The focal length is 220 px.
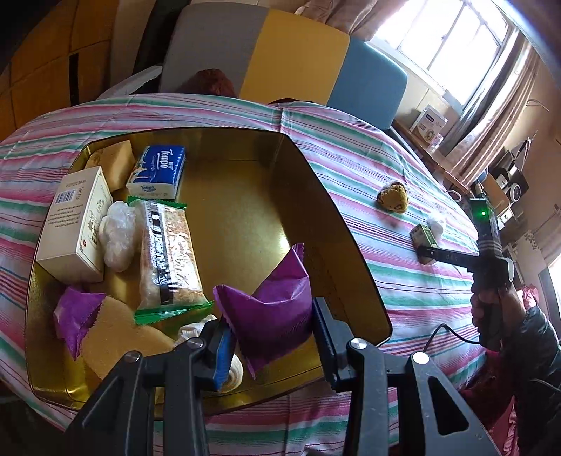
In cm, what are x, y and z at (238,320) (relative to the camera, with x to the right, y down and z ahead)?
(-1.6, 3.3, 8.9)

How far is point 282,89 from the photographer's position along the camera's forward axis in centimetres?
74.9

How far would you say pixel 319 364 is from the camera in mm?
170

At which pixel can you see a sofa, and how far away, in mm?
(288, 60), 649 mm

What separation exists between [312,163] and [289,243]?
0.183m

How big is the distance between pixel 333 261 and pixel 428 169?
1062 millimetres

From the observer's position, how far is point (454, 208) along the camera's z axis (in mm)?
583

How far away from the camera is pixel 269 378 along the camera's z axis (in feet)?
0.498

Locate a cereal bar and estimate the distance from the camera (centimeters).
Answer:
(168, 256), 14.6 centimeters

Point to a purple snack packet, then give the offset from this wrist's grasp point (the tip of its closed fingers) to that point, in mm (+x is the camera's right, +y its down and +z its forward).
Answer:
(275,309), offset (0, -7, -40)

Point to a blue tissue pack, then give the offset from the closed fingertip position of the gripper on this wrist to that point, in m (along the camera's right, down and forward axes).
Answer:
(158, 172), offset (-0.120, -0.109, 0.059)

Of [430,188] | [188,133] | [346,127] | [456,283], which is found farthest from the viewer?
[430,188]

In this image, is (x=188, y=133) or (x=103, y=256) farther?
(x=188, y=133)

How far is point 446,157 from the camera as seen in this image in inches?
47.48

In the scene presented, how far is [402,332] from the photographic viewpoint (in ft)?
0.696

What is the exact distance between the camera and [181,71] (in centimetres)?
63.2

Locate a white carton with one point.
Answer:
(75, 228)

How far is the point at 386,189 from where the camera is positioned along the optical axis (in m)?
0.344

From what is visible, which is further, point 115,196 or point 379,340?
point 115,196

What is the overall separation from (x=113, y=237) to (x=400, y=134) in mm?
1425

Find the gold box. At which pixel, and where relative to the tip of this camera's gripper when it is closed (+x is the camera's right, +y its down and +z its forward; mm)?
[354, 246], offset (70, -34, 53)

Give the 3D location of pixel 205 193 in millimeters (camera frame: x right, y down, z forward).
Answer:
(-82, -60, 238)

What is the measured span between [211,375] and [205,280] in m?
0.130
